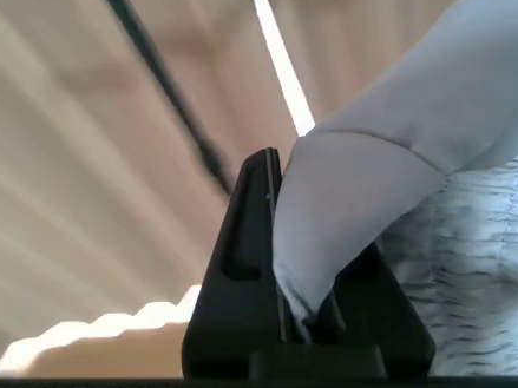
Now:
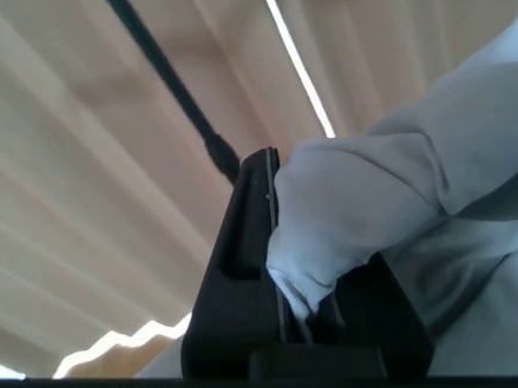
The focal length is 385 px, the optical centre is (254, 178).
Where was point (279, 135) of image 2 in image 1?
[264, 132]
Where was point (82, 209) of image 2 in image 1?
[61, 197]
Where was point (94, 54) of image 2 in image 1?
[81, 44]
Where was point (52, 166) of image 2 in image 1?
[31, 155]
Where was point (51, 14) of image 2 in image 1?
[36, 1]
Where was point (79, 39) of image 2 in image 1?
[65, 28]
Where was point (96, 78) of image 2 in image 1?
[81, 68]
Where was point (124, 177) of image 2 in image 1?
[106, 167]
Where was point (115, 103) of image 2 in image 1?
[99, 93]
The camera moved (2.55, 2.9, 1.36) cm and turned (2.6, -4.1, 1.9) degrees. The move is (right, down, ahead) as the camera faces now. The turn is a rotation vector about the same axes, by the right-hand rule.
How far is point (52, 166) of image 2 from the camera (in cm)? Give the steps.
Same point in image 1: (31, 155)
Lens distortion: small
With the camera's turn undone = (31, 155) rotated by (-2.6, 4.1, -1.9) degrees = (66, 180)
Disparity in x = 66 − 52 = 14 px
Pixels from centre = 66 − 254 = -188 px
Depth = (focal length × move right − pixels from centre × move ahead) / disparity = (385 × 2.55 − (-188) × 1.36) / 14 = (981.75 − (-255.68)) / 14 = 1237.43 / 14 = 88.4 cm
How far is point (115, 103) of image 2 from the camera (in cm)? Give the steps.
Same point in image 1: (99, 93)
Lens distortion: small
With the camera's turn undone = (99, 93) rotated by (-2.6, 4.1, -1.9) degrees = (129, 118)
Disparity in y = 118 − 103 = 15 px
Pixels from centre = 118 − 178 = -60 px
Depth = (focal length × move down − pixels from centre × move ahead) / disparity = (385 × 2.9 − (-60) × 1.36) / 15 = (1116.5 − (-81.6)) / 15 = 1198.1 / 15 = 79.9 cm
